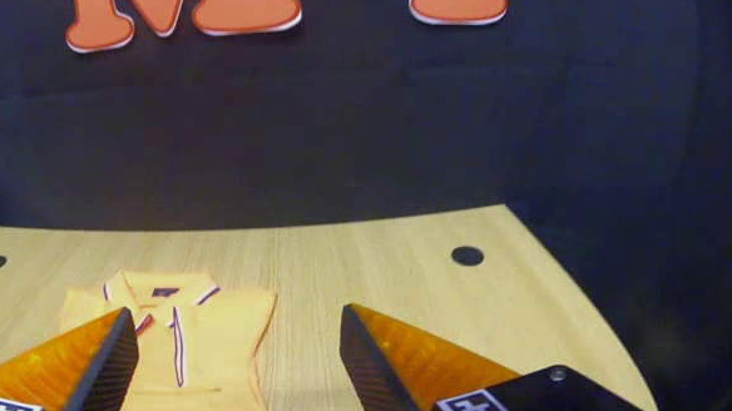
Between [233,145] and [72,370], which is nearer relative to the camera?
[72,370]

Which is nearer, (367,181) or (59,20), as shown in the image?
(59,20)

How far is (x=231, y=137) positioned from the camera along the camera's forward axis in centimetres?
59.2

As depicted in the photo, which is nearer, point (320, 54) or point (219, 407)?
point (219, 407)

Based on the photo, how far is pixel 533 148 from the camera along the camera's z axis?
723mm

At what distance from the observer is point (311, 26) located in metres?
0.508

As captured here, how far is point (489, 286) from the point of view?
1.890 ft

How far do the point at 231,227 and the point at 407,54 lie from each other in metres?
0.457

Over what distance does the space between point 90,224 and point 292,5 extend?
59.8 centimetres

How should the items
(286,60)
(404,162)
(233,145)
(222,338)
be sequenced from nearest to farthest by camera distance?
(222,338) < (286,60) < (233,145) < (404,162)

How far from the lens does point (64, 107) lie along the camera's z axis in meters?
0.491

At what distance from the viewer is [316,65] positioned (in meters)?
0.547

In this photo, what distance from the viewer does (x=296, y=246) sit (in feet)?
2.210

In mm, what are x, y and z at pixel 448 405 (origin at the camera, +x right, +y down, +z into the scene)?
(26, 57, 90)

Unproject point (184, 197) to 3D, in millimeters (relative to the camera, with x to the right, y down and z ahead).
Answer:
(-312, -11, 649)

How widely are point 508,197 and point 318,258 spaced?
406 millimetres

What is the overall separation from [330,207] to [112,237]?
0.420 m

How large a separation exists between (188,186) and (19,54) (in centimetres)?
39.4

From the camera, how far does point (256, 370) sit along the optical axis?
0.425 m

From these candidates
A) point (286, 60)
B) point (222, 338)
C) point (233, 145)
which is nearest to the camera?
point (222, 338)

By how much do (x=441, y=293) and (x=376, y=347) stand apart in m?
0.458

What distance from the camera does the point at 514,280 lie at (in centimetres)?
58.5

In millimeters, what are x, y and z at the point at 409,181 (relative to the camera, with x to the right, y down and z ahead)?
(78, -46, 713)
